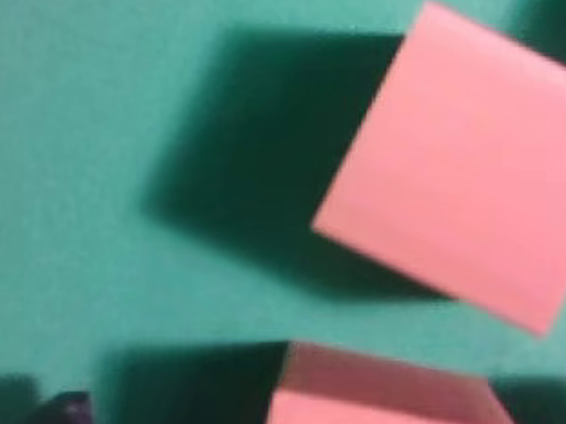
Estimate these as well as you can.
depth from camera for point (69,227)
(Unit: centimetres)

roughly 13.3 cm

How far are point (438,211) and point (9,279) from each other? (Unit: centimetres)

roughly 6.7 cm

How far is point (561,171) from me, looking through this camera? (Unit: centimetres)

roughly 9.9 cm

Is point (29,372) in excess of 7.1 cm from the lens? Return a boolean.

true

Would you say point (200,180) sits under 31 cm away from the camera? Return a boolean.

true

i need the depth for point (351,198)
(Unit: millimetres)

roughly 102 mm

